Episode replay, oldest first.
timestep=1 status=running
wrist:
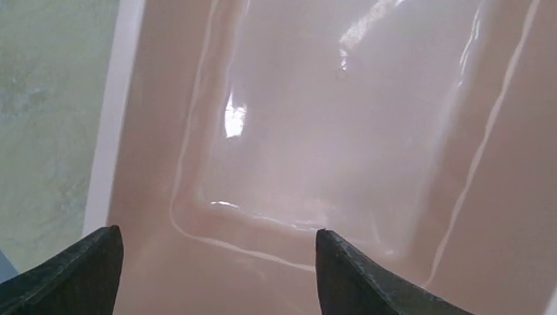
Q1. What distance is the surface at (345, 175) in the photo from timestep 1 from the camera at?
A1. 0.345 m

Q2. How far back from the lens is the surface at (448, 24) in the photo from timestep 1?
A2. 0.318 m

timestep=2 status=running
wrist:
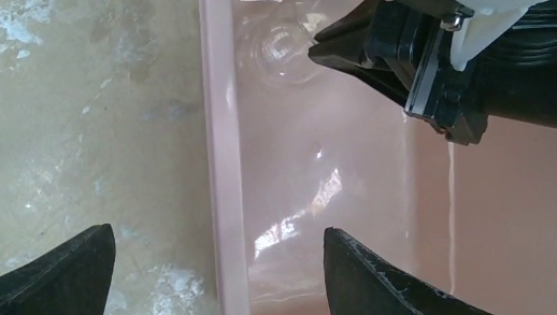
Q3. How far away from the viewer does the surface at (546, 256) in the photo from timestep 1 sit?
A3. 0.226 m

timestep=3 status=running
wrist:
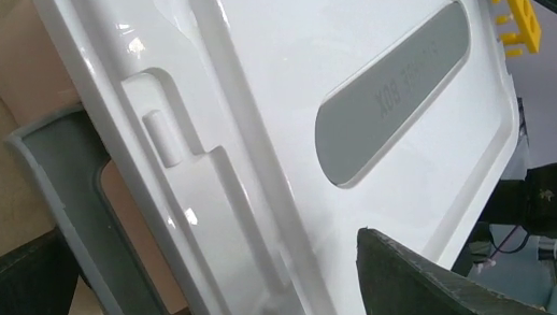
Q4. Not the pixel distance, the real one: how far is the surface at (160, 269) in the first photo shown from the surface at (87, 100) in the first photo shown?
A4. 0.142 m

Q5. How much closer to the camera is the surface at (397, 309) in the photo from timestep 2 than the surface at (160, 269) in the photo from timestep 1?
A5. 0.208 m

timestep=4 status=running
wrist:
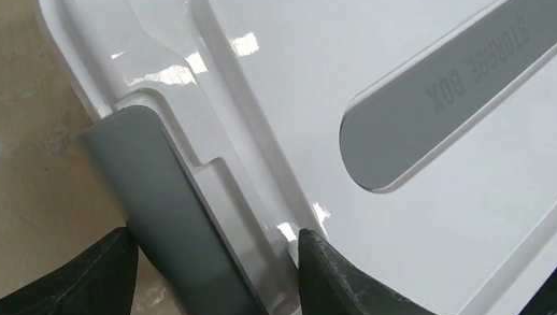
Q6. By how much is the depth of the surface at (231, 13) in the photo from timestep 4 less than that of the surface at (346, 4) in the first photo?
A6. 0.181 m

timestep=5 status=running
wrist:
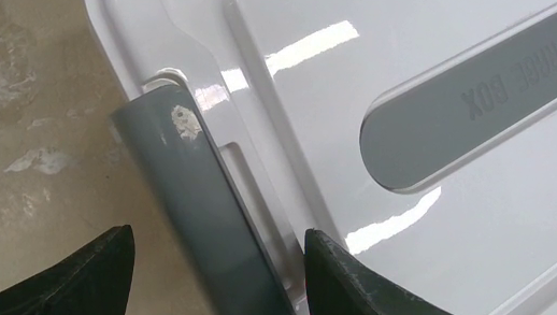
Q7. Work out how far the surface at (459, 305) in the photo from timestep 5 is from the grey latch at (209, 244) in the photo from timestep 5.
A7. 0.100 m

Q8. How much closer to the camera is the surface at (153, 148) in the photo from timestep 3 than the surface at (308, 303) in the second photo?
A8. 0.254 m

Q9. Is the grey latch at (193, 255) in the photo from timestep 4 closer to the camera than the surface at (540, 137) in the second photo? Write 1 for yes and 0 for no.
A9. 1

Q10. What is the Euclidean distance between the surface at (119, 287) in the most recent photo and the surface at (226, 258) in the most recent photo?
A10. 0.031 m

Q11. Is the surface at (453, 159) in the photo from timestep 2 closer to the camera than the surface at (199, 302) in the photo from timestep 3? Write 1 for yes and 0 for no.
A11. 0

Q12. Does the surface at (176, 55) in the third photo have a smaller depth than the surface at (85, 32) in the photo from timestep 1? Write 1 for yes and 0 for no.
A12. 1

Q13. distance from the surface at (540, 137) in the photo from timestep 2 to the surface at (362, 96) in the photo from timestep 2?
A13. 0.127 m

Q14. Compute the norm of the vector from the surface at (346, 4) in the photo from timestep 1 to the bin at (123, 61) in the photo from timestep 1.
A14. 0.177 m

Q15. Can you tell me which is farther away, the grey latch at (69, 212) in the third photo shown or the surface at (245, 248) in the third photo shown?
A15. The surface at (245, 248) in the third photo shown

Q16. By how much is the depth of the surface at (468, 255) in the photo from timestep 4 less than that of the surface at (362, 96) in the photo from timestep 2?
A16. 0.187 m

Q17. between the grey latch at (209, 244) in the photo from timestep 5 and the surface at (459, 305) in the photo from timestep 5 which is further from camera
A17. The surface at (459, 305) in the photo from timestep 5

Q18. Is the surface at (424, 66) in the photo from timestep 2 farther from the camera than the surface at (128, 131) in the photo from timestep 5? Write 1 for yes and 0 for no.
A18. 1

